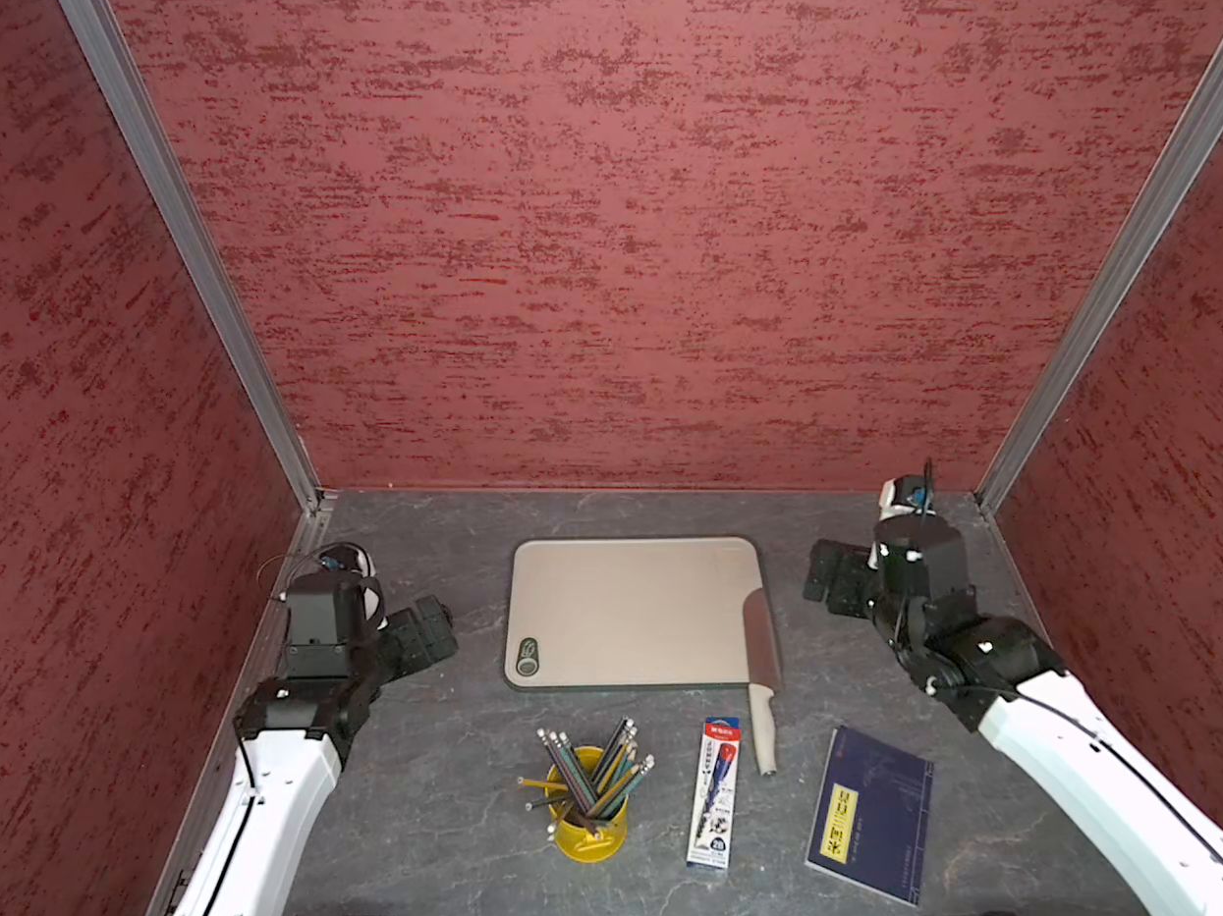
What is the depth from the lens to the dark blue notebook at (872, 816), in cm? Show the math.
True size ≈ 14.1 cm
Edge pixels: (816, 804), (929, 828)
Apparent size = sqrt((929 - 816)^2 + (828 - 804)^2) = 116 px
Focal length ≈ 710 px
Distance = focal length * true size / apparent size = 710 * 14.1 / 116 = 86.3 cm
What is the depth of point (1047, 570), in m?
1.117
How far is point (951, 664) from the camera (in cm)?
53.7
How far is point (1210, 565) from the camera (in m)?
0.812
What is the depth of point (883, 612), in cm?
63.1
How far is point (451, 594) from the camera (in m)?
1.100
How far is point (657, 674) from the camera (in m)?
1.001
